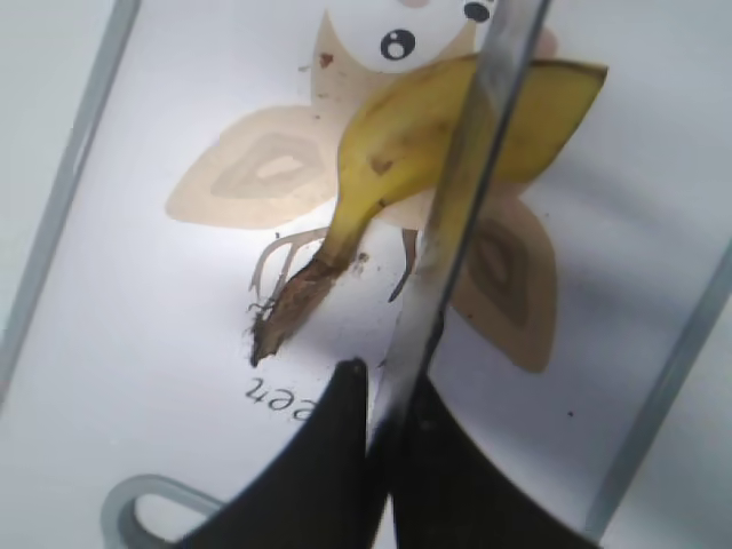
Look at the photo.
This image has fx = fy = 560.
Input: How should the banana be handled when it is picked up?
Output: It should be grasped gently around its middle, as firm pressure may bruise or crush it.
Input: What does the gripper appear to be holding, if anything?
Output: A long, flat, greyish blade-like object.
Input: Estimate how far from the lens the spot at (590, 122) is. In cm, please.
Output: 17.9
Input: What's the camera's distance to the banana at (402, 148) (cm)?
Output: 15.8
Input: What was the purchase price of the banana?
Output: The price of the banana cannot be determined from the photo.
